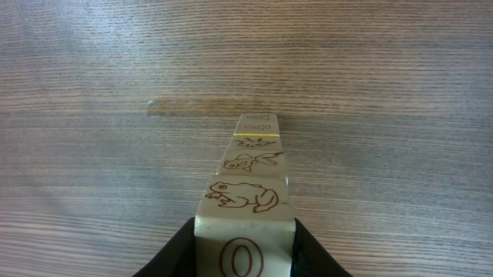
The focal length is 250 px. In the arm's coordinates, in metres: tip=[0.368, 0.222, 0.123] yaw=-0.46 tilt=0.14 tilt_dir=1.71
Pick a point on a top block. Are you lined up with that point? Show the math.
Top block: at (257, 124)
Where the gripper would land: (243, 229)
Error right in the image ~ 0.001 m
Error up in the image ~ 0.016 m
Image right, in the arm's axes = (cos(yaw), sin(yaw)) = (cos(-0.46), sin(-0.46)) = (0.896, -0.444)
Image up, in the arm's axes = (-sin(yaw), cos(yaw)) = (0.444, 0.896)
Move = error right * image right + error up * image up = 0.001 * (0.896, -0.444) + 0.016 * (0.444, 0.896) = (0.008, 0.014) m
Target = tip + move = (0.368, 0.222) + (0.008, 0.014) = (0.376, 0.236) m
Distance to move = sqrt(0.008**2 + 0.014**2) = 0.016 m
Lined up (within 0.02 m)? 0.016 < 0.02, so yes
